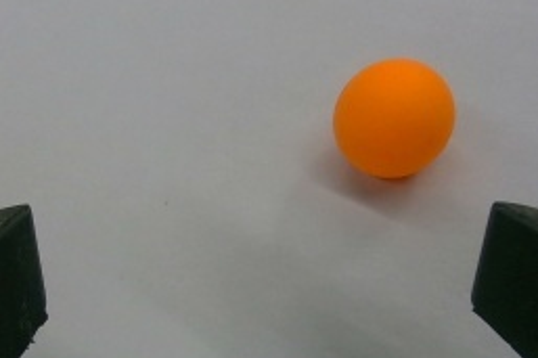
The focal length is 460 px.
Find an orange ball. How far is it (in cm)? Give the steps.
Pixel: (394, 116)
Edges: (333, 119), (455, 119)
Size in pixels = 455 − 333 = 122 px
True size ≈ 3.9 cm
Depth = focal length × true size / size in pixels = 460 × 3.9 / 122 = 14.7 cm
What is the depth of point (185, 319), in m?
0.16
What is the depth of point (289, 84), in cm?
20.2
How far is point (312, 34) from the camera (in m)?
0.21
